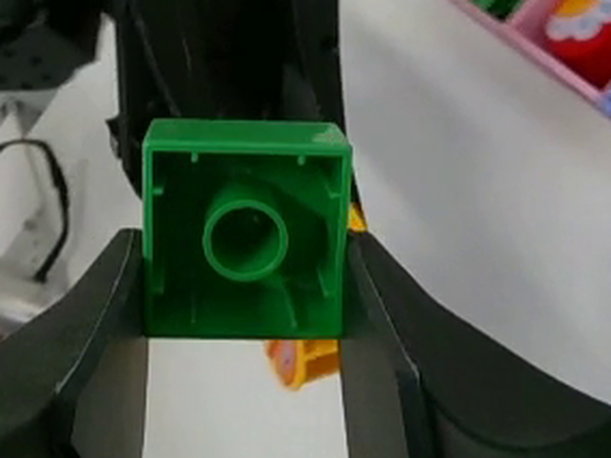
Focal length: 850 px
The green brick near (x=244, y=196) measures 3.1cm across.
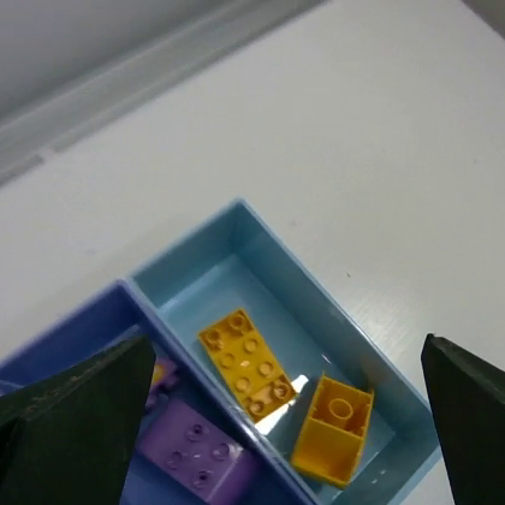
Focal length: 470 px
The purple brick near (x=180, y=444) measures 3.1cm across.
